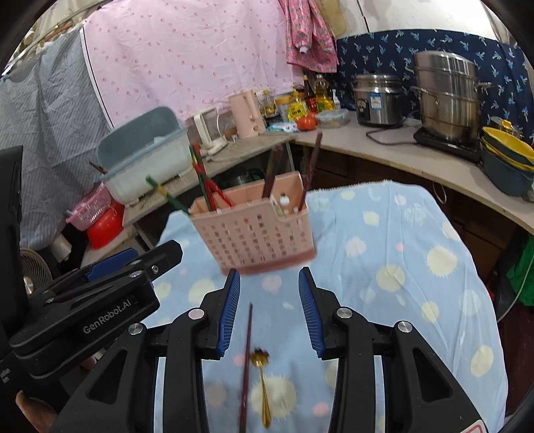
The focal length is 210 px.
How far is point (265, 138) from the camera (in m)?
0.905
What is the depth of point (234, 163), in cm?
75.3
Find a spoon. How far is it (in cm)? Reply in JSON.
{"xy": [258, 357], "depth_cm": 24.2}
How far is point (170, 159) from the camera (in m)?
0.712
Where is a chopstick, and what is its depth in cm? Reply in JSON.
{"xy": [249, 326], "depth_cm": 29.2}
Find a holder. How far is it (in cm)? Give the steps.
Position in the image: (247, 238)
Edge pixels: (204, 241), (308, 214)
Span in pixels = √((308 − 204)² + (241 − 214)²) = 107 px
Physical span ≈ 17.6 cm
Depth = focal length × physical span ÷ span in pixels = 210 × 17.6 ÷ 107 = 34.5 cm
